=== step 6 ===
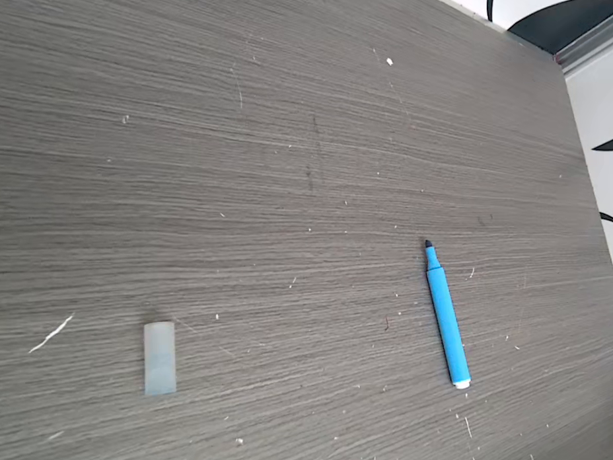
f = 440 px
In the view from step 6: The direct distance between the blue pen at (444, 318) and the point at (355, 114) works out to 18.5 cm.
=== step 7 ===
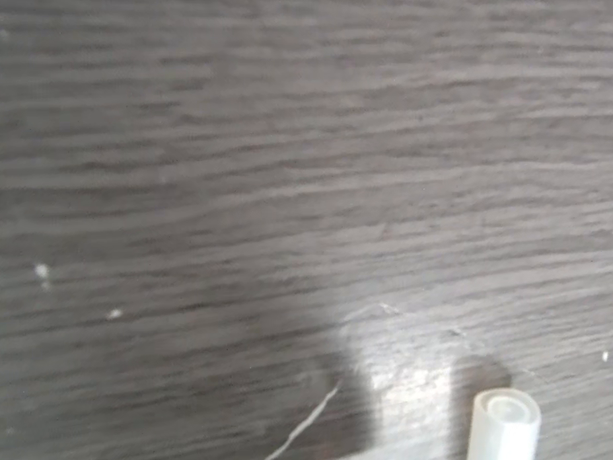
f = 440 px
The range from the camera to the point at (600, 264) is 10.2 cm.
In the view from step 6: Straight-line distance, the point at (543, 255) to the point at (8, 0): 52.1 cm.
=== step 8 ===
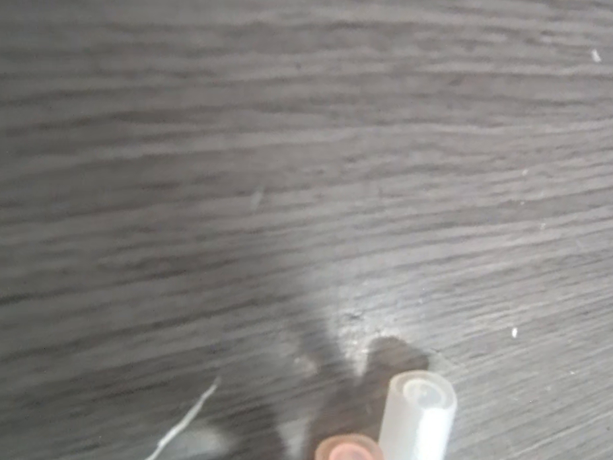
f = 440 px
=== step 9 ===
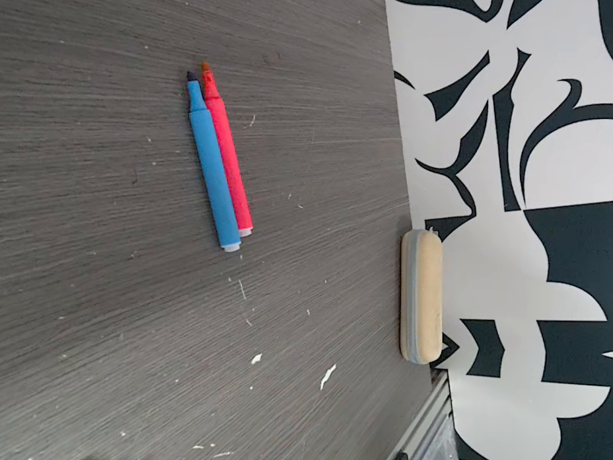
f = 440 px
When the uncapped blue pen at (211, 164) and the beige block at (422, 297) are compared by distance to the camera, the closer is the uncapped blue pen.
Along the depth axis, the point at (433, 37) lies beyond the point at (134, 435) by 40.0 cm.
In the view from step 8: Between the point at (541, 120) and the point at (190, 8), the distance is 7.1 cm.
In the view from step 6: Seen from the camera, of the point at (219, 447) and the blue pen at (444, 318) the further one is the blue pen at (444, 318).
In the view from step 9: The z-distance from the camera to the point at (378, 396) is 54.5 cm.
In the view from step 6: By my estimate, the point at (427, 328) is 36.8 cm from the camera.
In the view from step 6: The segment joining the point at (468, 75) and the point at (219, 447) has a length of 46.5 cm.
